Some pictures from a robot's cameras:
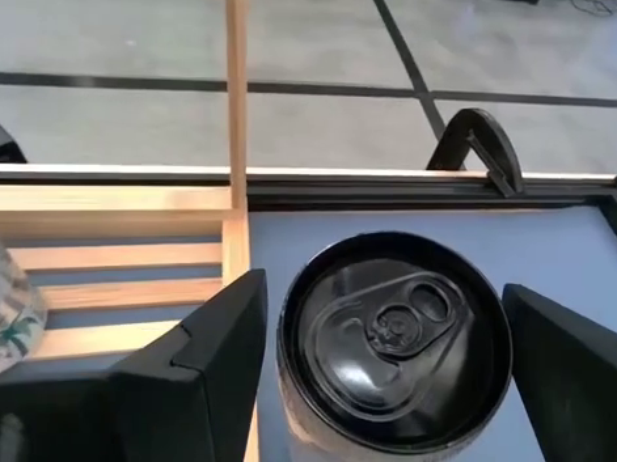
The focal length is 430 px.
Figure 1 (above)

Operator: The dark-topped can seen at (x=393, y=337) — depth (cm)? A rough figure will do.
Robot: 9
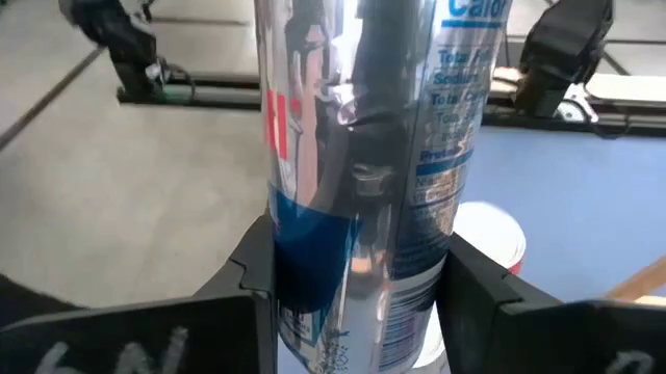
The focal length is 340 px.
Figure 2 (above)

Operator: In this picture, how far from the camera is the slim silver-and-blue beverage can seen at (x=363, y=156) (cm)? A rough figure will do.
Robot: 7
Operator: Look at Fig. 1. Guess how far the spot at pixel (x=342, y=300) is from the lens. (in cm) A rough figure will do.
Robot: 10
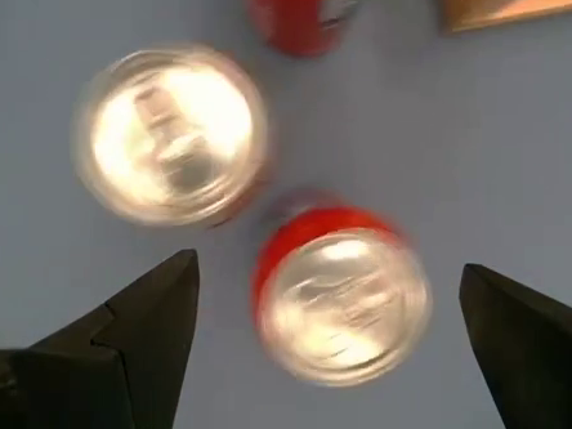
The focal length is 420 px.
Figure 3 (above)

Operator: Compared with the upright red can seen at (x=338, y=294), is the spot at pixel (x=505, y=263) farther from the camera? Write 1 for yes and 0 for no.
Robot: 1
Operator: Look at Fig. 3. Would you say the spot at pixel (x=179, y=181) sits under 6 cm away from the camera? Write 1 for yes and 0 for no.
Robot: 0
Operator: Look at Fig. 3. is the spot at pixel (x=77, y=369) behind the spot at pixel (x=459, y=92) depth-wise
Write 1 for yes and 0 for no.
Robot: 0
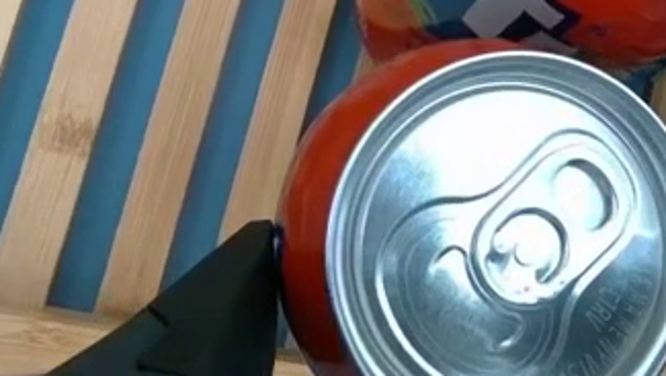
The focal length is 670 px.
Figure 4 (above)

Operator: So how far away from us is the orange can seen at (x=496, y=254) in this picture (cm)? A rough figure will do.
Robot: 8
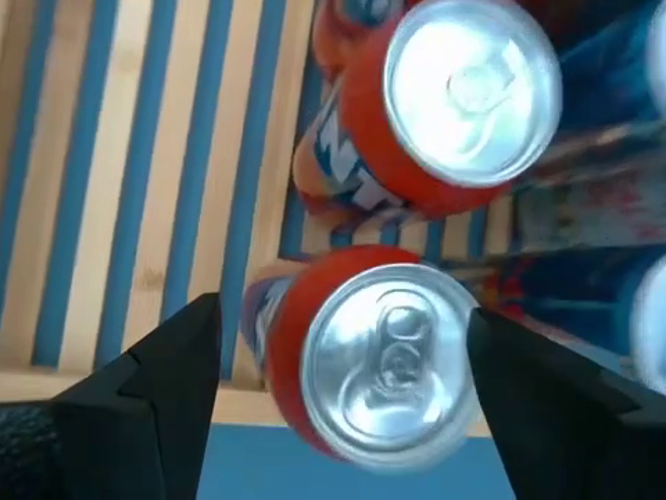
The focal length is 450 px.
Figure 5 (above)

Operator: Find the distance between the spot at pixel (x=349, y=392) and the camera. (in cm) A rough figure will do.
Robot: 10
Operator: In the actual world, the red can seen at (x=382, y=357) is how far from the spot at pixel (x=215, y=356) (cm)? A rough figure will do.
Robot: 4
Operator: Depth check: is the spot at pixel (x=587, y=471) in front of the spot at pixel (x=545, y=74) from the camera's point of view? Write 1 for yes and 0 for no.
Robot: 1
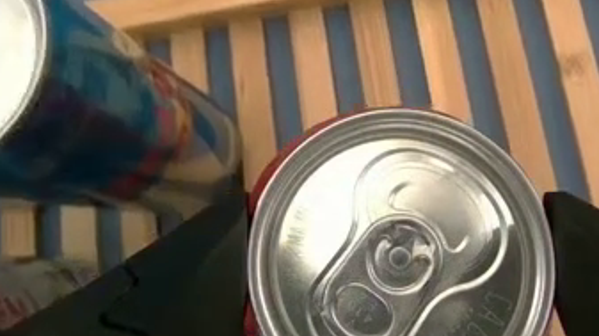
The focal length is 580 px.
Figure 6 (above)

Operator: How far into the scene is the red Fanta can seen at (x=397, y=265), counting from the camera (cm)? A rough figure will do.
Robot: 11
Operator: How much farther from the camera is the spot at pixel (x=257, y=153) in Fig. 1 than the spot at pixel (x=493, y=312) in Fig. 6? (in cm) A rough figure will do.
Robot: 138
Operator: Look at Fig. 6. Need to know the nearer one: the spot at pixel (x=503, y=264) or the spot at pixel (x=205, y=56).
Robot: spot at pixel (x=503, y=264)
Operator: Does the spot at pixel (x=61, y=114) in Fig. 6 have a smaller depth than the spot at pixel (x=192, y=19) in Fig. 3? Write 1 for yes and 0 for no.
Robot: 1
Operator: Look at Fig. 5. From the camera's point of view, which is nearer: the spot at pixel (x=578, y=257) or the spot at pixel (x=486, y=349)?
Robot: spot at pixel (x=486, y=349)
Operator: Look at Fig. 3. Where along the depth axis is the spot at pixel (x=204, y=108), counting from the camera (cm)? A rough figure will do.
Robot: 13
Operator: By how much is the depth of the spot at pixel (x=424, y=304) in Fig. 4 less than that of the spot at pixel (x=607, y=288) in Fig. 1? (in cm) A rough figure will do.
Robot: 24
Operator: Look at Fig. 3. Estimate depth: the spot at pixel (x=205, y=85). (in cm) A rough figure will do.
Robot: 13
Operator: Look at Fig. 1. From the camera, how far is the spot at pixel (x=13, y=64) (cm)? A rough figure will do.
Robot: 161
